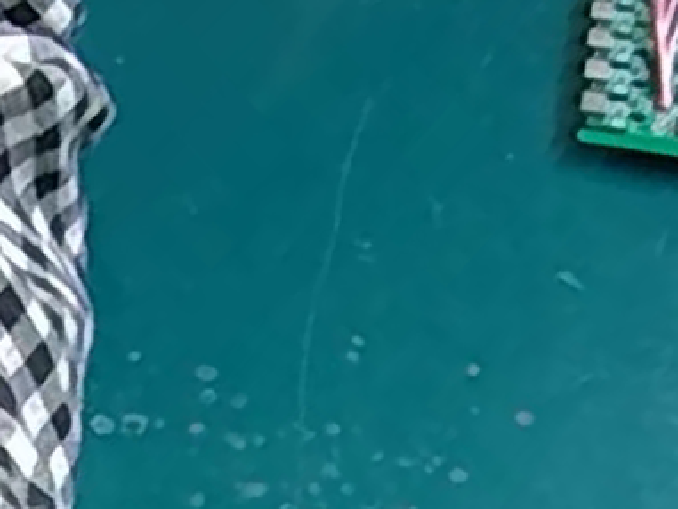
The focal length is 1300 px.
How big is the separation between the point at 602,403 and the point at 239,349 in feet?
0.254

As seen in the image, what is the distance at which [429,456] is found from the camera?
25.6 centimetres

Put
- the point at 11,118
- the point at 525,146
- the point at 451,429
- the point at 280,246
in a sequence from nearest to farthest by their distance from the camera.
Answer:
the point at 11,118
the point at 451,429
the point at 280,246
the point at 525,146

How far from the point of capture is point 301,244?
0.977 ft

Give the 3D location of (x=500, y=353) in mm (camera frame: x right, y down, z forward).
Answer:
(35, 21, 279)

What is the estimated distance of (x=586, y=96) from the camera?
1.117 ft

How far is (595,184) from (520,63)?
60mm

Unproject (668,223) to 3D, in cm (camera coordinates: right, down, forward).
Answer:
(8.1, -0.8, 31.6)

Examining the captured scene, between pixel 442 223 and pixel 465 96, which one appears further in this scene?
pixel 465 96

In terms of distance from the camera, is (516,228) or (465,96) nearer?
(516,228)

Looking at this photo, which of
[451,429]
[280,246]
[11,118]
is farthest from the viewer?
[280,246]

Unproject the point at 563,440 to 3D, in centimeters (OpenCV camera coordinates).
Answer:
(4.6, 3.8, 26.2)

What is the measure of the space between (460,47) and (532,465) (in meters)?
0.159

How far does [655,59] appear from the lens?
35.0 cm

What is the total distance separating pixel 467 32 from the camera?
38.5cm

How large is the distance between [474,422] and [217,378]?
0.053 meters

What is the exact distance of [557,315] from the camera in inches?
11.41

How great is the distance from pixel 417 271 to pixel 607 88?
0.087 meters

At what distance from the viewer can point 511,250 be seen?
0.995 feet

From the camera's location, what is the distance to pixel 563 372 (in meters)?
0.277

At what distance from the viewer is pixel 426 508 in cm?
24.7

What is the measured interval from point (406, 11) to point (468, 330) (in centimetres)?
14.1

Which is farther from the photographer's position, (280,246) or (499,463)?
(280,246)
